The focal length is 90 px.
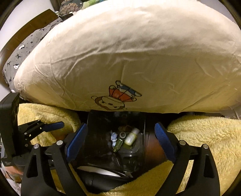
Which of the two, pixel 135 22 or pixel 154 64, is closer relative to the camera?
pixel 135 22

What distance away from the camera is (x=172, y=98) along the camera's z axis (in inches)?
5.77

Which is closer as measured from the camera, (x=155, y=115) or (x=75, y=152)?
(x=75, y=152)

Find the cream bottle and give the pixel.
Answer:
(131, 137)

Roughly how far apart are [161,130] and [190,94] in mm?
87

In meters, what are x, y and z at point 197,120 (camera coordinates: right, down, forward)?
(0.199, 0.055, 0.173)

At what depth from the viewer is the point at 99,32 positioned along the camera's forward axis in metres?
0.083

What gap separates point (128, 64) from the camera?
4.10 inches

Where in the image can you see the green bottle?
(119, 143)

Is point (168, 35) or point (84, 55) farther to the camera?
point (84, 55)

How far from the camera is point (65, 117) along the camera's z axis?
36.5 cm

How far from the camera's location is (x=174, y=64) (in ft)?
0.285

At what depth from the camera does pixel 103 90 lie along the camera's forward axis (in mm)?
162

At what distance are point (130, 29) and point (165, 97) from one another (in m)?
0.121

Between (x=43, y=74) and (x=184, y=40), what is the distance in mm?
245

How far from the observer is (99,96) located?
184 mm

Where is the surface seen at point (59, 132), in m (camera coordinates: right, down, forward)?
(-0.258, 0.143, 0.317)

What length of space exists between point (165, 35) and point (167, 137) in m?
0.102

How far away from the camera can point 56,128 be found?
0.582 feet
